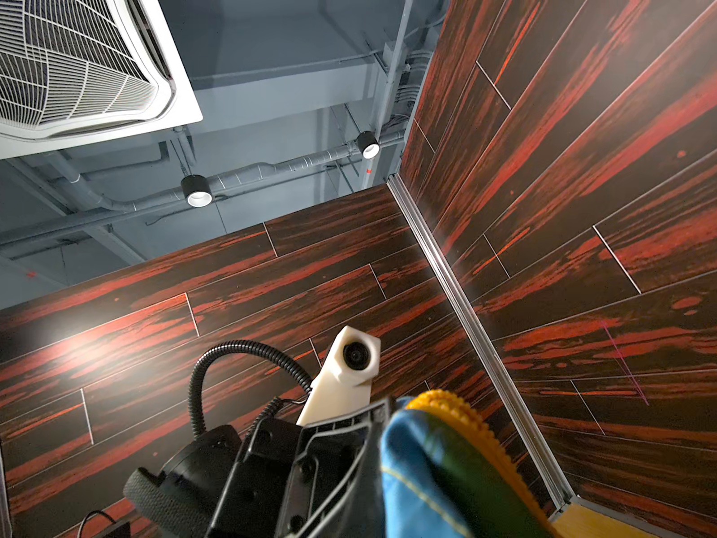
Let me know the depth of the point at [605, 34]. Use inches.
13.4 in.
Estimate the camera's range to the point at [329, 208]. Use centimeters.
93.7 cm.
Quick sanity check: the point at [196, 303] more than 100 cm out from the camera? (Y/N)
N.
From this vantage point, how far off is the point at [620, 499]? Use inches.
22.6 in.
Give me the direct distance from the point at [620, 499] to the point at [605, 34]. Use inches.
31.2 in.
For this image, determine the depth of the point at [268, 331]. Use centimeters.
78.6 cm.
